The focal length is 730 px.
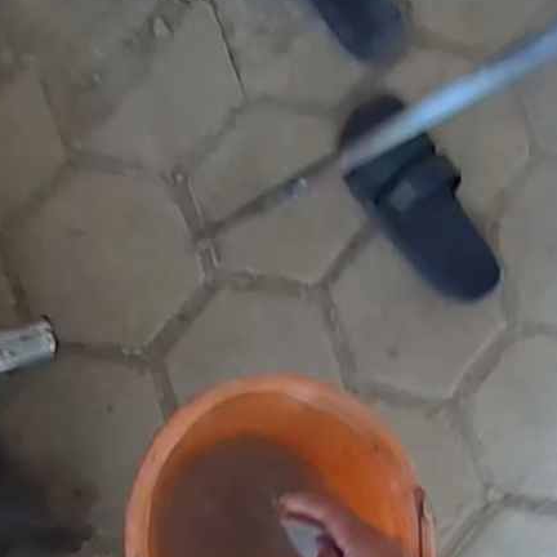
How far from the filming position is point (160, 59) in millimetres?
818

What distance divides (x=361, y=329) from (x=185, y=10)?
0.411 metres

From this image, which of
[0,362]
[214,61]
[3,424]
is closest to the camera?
[0,362]

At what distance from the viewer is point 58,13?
31.50 inches

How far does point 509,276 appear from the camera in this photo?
2.856 feet

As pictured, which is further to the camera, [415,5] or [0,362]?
[415,5]

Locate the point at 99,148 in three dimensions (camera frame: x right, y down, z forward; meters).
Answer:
(-0.197, -0.142, 0.792)

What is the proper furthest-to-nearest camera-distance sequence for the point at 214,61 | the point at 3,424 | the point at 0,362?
the point at 214,61, the point at 3,424, the point at 0,362

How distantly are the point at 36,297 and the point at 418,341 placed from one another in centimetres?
43.2

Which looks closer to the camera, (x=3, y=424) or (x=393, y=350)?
(x=3, y=424)

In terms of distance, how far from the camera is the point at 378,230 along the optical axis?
840 mm

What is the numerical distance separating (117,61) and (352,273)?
1.169 ft

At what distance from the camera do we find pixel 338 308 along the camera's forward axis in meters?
0.837

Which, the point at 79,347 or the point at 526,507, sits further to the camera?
the point at 526,507

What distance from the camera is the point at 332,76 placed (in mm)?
872

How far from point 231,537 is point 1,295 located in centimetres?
34.5

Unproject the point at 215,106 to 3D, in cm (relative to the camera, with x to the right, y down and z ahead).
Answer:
(-7.1, -19.2, 81.6)

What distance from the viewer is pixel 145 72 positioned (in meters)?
0.815

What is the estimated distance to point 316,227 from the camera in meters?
0.824

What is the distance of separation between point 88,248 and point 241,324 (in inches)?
7.39

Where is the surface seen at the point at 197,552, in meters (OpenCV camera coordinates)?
(-0.071, 0.241, 0.630)

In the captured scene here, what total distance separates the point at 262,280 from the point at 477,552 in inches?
15.70

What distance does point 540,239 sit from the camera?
0.878m
